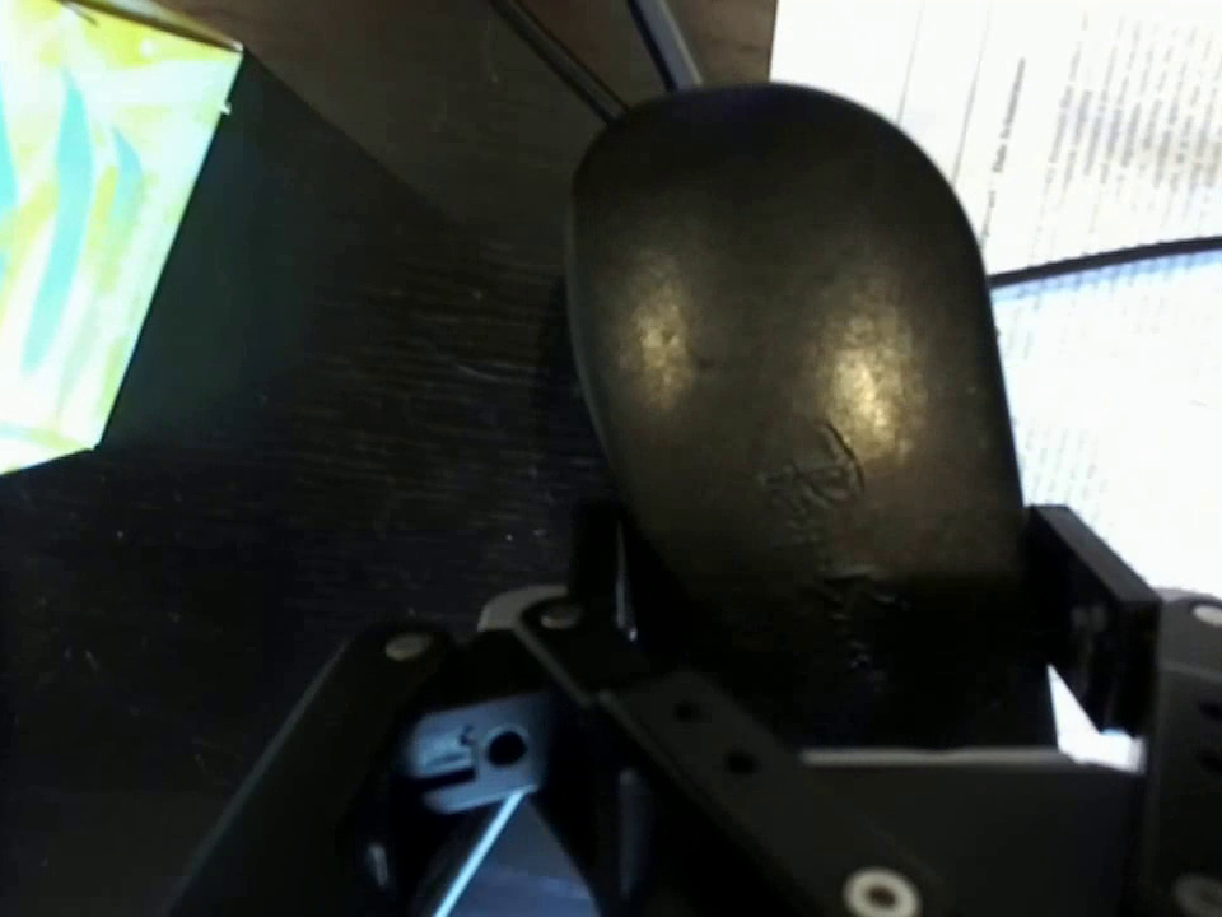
Determine the physical width of the case. Measure in cm. Leave out the unit.
6.6

What's the physical length of the case in cm? Leave out the unit.
10.8

